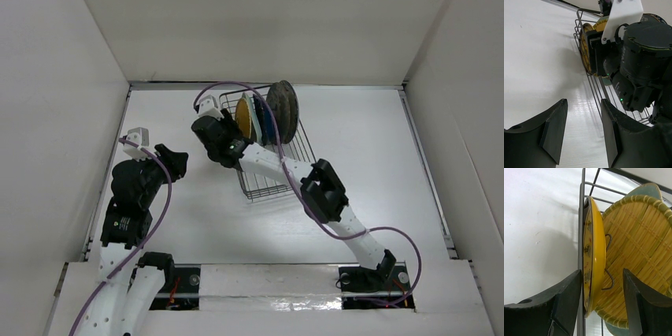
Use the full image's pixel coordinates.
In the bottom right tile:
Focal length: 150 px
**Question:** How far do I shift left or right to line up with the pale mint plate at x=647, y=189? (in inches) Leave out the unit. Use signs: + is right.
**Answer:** +2.4

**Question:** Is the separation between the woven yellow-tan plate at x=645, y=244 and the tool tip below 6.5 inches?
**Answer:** yes

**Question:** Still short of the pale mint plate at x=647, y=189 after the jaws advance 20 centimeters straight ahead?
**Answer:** no

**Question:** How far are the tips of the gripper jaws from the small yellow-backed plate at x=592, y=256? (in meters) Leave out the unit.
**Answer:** 0.028

